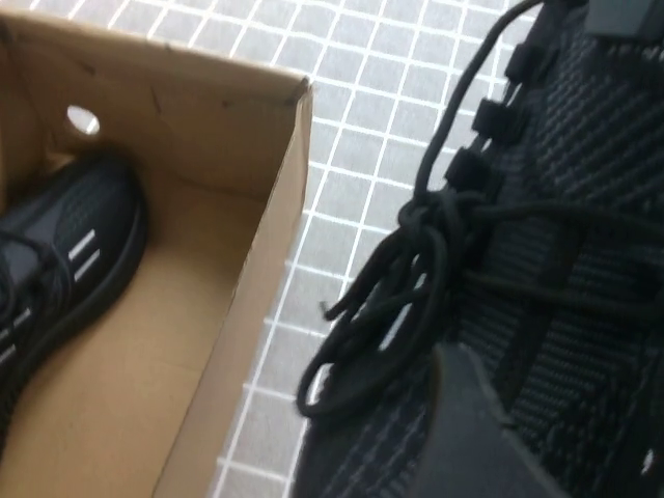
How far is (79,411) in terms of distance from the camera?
1.273 feet

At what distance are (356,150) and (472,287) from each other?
369 mm

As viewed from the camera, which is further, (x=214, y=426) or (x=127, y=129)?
(x=127, y=129)

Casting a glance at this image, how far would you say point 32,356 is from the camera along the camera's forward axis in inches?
14.51

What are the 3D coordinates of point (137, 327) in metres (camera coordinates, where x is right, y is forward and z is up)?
(-0.126, 0.416, -0.042)

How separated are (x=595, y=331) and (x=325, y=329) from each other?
0.991 ft

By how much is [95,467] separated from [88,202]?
6.27 inches

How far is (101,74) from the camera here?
0.396 metres

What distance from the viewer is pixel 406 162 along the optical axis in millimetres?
524

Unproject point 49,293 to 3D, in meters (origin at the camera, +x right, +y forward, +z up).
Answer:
(-0.159, 0.361, -0.017)

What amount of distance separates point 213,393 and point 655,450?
0.237 meters

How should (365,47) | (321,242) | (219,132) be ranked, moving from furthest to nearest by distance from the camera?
(365,47) → (321,242) → (219,132)

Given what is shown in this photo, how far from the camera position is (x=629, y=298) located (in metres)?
0.142

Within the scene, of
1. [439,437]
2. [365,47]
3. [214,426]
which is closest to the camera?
[439,437]

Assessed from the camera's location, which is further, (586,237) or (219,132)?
(219,132)

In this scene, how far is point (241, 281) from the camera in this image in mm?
304

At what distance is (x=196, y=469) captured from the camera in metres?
0.329

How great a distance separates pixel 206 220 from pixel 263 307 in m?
0.095

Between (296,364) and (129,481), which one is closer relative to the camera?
(129,481)

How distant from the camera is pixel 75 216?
385mm

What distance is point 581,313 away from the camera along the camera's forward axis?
0.149m

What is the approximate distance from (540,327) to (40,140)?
1.332 feet

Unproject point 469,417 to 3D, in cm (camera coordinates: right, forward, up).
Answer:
(2.0, 9.1, -2.2)
